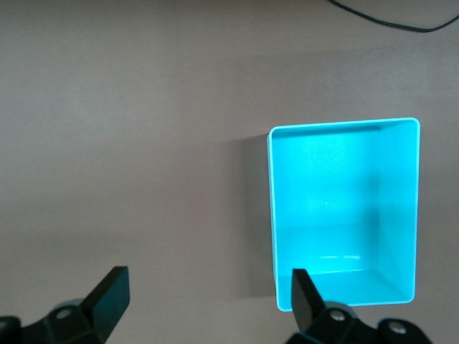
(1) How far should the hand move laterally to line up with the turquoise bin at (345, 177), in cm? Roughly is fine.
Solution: 24cm to the right
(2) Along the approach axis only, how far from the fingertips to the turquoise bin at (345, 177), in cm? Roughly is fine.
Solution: 37cm
